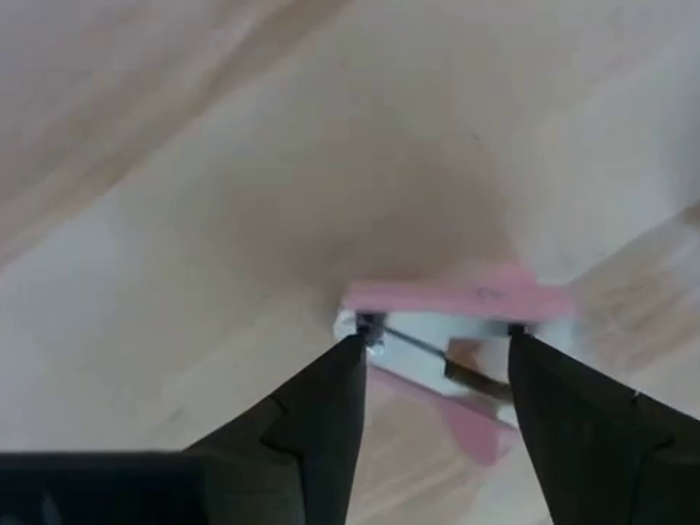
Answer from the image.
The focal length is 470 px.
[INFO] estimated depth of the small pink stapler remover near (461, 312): 11.6 centimeters.
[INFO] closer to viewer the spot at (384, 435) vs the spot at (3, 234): The spot at (3, 234).
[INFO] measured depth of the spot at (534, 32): 9.5 centimeters.
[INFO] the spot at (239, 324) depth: 12.3 centimeters.
